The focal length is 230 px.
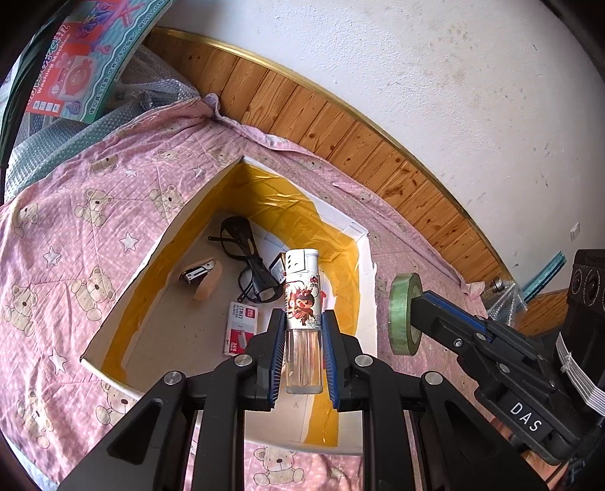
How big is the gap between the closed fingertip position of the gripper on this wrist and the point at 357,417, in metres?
0.130

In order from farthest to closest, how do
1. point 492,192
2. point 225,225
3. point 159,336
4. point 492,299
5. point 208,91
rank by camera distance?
1. point 492,299
2. point 492,192
3. point 208,91
4. point 225,225
5. point 159,336

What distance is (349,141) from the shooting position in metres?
0.567

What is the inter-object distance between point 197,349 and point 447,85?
2.523 feet

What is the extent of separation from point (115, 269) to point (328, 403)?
0.968 feet

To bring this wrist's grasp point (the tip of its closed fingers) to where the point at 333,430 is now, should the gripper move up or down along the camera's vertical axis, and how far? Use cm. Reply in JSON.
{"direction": "down", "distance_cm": 14.1}

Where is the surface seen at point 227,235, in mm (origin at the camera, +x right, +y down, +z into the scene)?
(-113, -32, 336)

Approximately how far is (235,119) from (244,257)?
1.532ft

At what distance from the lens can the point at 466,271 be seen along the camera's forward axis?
81.1 centimetres

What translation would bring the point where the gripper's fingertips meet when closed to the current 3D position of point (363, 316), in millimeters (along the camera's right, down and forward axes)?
(69, 33, 118)

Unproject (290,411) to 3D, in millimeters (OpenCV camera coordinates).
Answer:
(-14, 187, 234)

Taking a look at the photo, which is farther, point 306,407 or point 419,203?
point 419,203

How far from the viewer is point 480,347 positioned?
3.21 inches

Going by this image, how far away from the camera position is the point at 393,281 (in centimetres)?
11.2

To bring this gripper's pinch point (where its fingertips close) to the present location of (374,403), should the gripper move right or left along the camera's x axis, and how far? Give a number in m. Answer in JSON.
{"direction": "right", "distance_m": 0.022}

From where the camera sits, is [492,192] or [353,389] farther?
[492,192]

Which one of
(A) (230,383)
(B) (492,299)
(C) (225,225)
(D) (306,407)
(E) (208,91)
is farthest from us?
(B) (492,299)

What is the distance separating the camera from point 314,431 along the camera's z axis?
20.7cm

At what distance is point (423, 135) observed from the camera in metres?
0.518

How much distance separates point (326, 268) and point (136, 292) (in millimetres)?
305

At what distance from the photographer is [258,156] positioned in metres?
0.519

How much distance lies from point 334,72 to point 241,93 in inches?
10.01

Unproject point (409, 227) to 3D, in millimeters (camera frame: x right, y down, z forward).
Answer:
(355, -95, 711)

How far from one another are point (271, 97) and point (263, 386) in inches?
25.21

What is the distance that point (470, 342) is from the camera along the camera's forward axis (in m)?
0.088

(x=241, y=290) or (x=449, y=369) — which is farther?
(x=449, y=369)

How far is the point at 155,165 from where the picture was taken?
0.319 m
